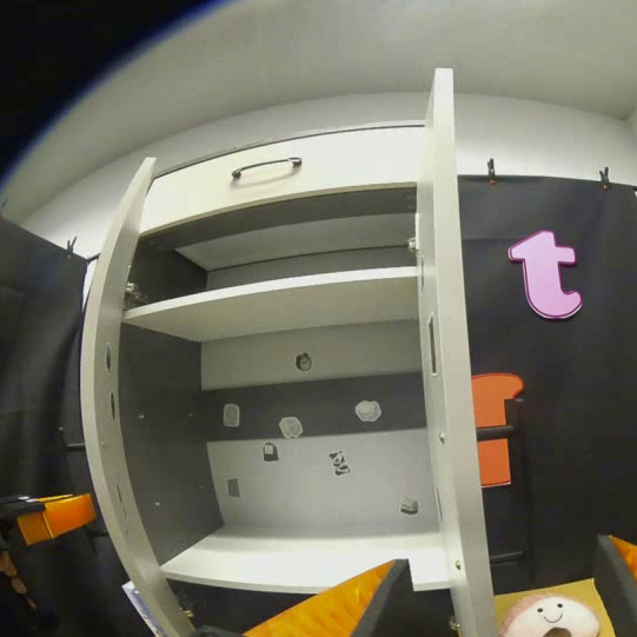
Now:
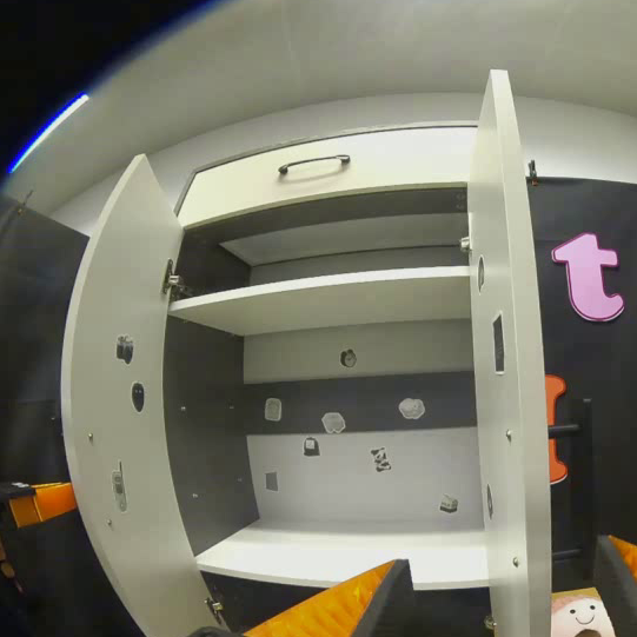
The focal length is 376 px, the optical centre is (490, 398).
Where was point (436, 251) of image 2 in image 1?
[386, 252]
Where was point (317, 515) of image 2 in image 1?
[279, 520]
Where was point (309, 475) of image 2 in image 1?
[269, 480]
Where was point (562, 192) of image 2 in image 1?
[520, 190]
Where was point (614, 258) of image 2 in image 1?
[571, 255]
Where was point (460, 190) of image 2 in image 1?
[410, 190]
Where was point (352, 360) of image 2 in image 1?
[307, 364]
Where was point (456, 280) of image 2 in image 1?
[405, 281]
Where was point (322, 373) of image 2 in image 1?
[278, 378]
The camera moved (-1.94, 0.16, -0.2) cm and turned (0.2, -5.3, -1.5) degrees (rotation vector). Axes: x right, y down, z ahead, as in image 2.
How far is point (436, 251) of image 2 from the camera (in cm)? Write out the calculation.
Match in image 1: (386, 252)
Lens distortion: too large to triangulate
Depth ~ 68.8 cm
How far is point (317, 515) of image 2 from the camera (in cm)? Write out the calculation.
Match in image 1: (279, 520)
Lens distortion: too large to triangulate
Depth ~ 71.1 cm
